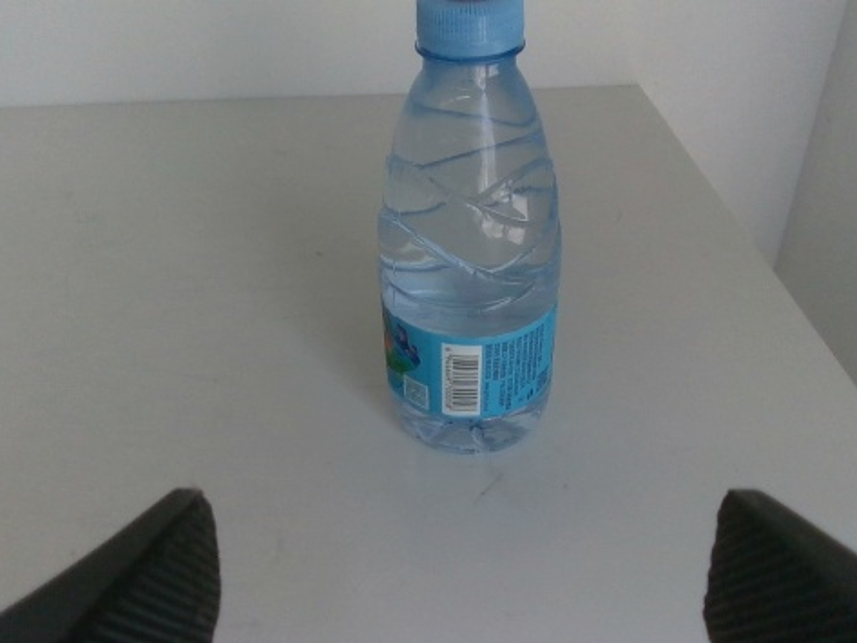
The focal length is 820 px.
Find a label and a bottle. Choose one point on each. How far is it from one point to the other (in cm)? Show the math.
Label: at (462, 377), depth ≈ 28.7 cm
Bottle: at (470, 225), depth ≈ 25.9 cm
Offset in the image plane ≈ 5.0 cm
Depth offset = 28.7 − 25.9 = 2.8 cm
Total distance = √(offset in the image plane² + depth offset²) = √(5.0² + 2.8²) = 5.7 cm
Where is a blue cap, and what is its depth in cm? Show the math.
Location: (462, 29)
Opposite edges: (417, 29), (522, 29)
Apparent size = 522 − 417 = 105 px
True size ≈ 3.0 cm
Distance from the camera = focal length × true size ÷ apparent size = 820 × 3.0 ÷ 105 = 23.4 cm
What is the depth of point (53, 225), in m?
0.462
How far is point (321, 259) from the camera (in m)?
0.436
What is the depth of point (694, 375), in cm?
36.2
